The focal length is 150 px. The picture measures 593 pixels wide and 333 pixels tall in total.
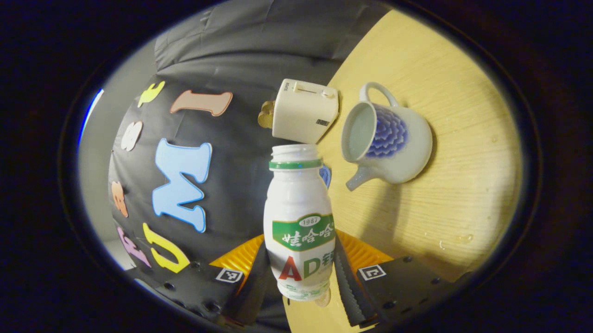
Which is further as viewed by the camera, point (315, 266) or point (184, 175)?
point (184, 175)

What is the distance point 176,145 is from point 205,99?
10.51 inches

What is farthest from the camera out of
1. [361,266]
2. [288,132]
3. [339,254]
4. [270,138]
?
[270,138]

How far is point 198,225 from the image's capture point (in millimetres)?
442

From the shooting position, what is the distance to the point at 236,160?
496 mm

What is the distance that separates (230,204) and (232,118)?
0.37 meters

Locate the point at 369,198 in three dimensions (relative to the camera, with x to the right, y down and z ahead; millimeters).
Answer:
(99, 48, 188)

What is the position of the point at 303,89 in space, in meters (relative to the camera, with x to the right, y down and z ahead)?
(0.012, -0.230, 0.327)

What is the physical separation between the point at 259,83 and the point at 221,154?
0.39 meters

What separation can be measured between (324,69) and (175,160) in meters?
0.81

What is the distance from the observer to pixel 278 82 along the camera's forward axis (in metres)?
0.55

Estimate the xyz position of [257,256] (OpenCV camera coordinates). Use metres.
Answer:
(-0.031, 0.075, 0.089)

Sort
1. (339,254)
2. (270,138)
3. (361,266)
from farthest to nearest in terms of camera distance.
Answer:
(270,138) > (339,254) > (361,266)

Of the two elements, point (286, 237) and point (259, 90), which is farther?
point (259, 90)

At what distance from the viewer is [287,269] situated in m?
0.09

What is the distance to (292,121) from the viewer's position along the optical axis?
360 mm

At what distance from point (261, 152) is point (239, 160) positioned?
89 mm

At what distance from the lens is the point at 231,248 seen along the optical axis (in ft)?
1.50

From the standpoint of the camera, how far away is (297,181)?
0.10 metres

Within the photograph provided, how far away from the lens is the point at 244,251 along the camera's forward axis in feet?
0.31

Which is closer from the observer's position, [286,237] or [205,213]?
[286,237]

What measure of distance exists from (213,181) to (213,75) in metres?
0.60

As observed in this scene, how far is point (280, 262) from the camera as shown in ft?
0.31
